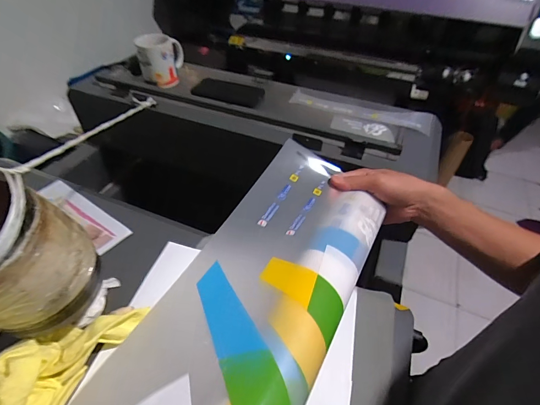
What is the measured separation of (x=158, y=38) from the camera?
2.295 ft

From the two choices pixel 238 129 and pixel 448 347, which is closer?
pixel 238 129

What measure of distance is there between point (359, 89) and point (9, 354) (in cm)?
138.6

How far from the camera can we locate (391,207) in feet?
1.475

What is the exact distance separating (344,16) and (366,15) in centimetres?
16.0

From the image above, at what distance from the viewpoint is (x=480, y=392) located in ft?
0.826

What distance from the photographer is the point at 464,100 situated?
1.568 metres

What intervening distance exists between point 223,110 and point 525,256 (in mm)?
562

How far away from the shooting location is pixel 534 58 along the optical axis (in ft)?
3.896

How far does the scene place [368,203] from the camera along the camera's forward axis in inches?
16.88

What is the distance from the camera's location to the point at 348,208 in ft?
1.355

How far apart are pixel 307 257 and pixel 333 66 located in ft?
3.678

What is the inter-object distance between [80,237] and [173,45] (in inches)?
22.20

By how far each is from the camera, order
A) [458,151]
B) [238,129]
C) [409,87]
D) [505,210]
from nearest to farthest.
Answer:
[238,129] → [409,87] → [458,151] → [505,210]

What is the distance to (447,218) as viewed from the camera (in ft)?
1.428

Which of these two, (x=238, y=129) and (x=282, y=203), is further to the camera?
(x=238, y=129)

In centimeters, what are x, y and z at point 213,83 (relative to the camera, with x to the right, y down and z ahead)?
(-12.6, -26.8, 71.8)

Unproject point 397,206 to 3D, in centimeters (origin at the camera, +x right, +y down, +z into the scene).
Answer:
(17.9, 0.5, 44.6)

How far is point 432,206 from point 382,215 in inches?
2.76

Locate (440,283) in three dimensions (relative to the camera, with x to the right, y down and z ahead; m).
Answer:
(0.799, 0.377, 1.491)

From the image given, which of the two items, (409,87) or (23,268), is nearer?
(23,268)

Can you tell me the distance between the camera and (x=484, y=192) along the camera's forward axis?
2.100 m

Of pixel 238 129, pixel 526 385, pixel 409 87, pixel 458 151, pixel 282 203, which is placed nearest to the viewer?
pixel 526 385
